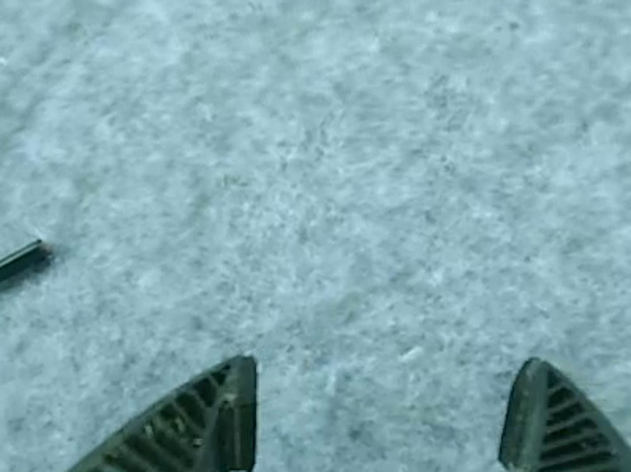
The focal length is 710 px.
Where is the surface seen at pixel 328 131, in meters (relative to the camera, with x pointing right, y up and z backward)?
(0.002, 0.020, -0.135)

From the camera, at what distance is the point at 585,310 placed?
0.123 m

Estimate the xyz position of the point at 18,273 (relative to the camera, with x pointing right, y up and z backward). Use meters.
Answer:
(-0.061, -0.008, -0.145)

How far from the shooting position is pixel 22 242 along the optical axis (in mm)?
147

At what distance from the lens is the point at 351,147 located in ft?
0.440

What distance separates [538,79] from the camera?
0.128m

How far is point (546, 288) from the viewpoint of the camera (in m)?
0.125

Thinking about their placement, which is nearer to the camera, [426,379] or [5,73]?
[426,379]

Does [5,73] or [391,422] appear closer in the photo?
[391,422]

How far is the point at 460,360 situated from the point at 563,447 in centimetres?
3.2

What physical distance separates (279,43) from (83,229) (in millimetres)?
54

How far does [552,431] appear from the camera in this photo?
10.0 centimetres

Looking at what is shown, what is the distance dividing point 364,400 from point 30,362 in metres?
0.067

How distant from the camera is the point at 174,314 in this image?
13.8 centimetres

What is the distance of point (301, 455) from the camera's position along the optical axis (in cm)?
13.3

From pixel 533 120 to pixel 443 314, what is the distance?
38 millimetres

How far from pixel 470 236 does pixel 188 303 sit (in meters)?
0.055

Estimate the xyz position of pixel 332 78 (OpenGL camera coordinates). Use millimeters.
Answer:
(3, 30, -136)

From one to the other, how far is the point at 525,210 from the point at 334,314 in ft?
0.129

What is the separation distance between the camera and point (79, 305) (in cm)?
14.2
